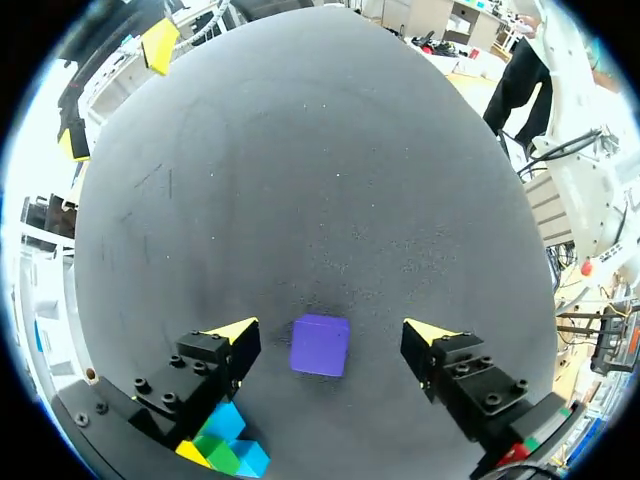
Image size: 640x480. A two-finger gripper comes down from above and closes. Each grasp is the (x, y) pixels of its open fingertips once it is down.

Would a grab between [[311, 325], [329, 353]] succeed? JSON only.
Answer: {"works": false, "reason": "too_narrow"}

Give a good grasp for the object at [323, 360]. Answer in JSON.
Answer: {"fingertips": [[282, 334], [362, 340]]}

